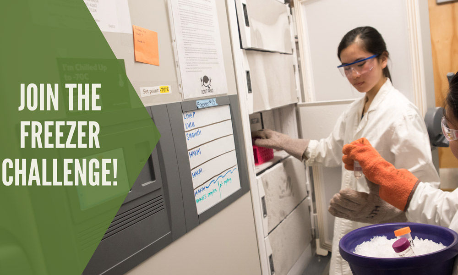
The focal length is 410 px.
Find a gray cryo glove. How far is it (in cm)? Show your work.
Pixel: (365, 207)
Opposite edges: (330, 200), (404, 214)
Size in pixels = sqrt((404 - 330)**2 + (214 - 200)**2) = 75 px
True size ~ 21.9 cm
Depth = focal length * true size / size in pixels = 410 * 21.9 / 75 = 119.7 cm
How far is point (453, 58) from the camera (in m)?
1.398
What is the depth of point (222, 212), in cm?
112.1
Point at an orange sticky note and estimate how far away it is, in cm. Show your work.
Pixel: (145, 46)
Opposite edges: (139, 26), (152, 64)
Size in pixels = sqrt((152 - 139)**2 + (64 - 26)**2) = 40 px
True size ~ 9.0 cm
Depth = focal length * true size / size in pixels = 410 * 9.0 / 40 = 92.2 cm
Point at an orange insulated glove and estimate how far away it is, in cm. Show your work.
Pixel: (381, 173)
Opposite edges: (345, 145), (411, 198)
Size in pixels = sqrt((411 - 345)**2 + (198 - 145)**2) = 85 px
True size ~ 21.6 cm
Depth = focal length * true size / size in pixels = 410 * 21.6 / 85 = 104.2 cm
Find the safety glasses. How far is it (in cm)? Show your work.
Pixel: (357, 67)
Opposite edges: (340, 72), (378, 55)
Size in pixels = sqrt((378 - 340)**2 + (72 - 55)**2) = 42 px
True size ~ 13.0 cm
Depth = focal length * true size / size in pixels = 410 * 13.0 / 42 = 126.9 cm
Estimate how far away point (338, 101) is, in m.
1.552
